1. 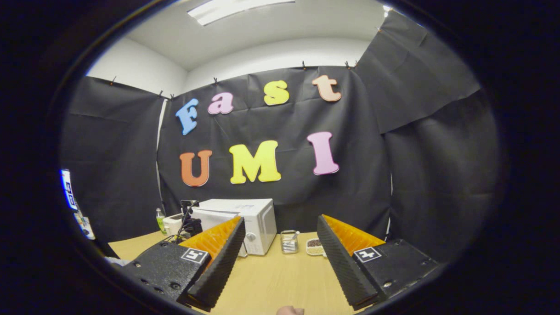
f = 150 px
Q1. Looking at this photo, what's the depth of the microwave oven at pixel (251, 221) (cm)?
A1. Around 53.1 cm.

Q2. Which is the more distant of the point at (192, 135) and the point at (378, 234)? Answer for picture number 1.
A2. The point at (192, 135).

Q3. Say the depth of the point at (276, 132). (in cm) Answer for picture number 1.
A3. Around 95.1 cm.

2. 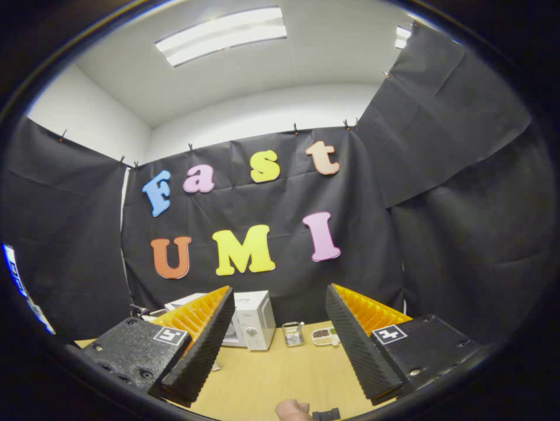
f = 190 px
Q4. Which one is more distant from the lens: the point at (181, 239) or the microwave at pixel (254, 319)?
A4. The point at (181, 239).

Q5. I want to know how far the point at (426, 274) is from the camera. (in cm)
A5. Around 64.0 cm.

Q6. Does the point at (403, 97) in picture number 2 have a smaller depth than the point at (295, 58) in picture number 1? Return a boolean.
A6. True

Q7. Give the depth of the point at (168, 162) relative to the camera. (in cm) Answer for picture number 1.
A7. Around 92.5 cm.

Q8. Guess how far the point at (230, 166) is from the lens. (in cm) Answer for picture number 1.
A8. Around 94.1 cm.

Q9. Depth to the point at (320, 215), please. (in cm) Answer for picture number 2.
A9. Around 102.6 cm.

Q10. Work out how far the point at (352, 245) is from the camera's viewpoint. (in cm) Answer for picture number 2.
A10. Around 96.5 cm.

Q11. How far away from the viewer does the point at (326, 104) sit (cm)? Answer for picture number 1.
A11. Around 91.1 cm.

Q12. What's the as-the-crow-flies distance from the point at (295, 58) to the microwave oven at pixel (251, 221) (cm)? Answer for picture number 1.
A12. Around 153.0 cm.

